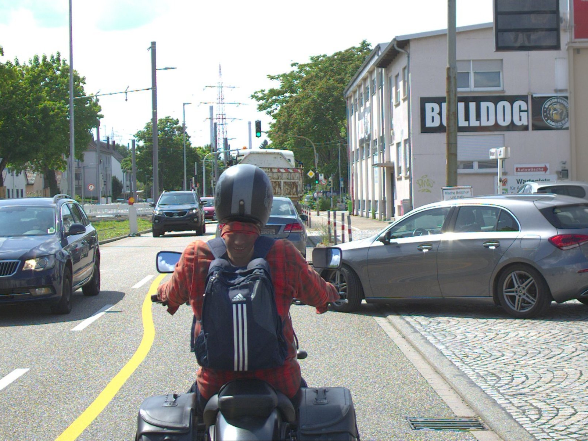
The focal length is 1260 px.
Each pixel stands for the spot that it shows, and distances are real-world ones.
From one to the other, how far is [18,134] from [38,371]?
65211 millimetres

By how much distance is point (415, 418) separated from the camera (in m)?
8.80

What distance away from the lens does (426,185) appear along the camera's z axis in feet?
163

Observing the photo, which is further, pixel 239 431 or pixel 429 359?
pixel 429 359

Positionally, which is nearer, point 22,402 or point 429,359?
point 22,402

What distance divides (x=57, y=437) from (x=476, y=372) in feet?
13.4

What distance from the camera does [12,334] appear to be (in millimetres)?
13881

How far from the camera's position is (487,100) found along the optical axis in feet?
163

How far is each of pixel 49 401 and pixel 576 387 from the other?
401 cm

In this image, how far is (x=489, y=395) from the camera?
9612mm

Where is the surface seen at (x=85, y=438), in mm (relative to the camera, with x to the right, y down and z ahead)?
(-1374, 1425, 8277)

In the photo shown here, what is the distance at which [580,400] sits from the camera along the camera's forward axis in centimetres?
908

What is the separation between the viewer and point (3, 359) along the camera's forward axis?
467 inches

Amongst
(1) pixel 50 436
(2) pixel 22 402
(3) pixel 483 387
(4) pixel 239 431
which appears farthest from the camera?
(3) pixel 483 387

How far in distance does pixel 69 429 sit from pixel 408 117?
47746mm

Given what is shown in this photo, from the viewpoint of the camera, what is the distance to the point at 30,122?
73.0 meters

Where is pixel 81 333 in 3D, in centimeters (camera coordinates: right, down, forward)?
(-232, 123, 1378)

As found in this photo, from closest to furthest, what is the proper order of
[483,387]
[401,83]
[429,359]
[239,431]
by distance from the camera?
[239,431]
[483,387]
[429,359]
[401,83]

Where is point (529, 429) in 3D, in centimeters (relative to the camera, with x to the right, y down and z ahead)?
(153, 135, 819)

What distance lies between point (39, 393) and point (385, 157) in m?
58.9

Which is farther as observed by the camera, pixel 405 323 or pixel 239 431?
pixel 405 323

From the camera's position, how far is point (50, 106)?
7376 centimetres

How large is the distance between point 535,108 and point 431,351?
127 feet
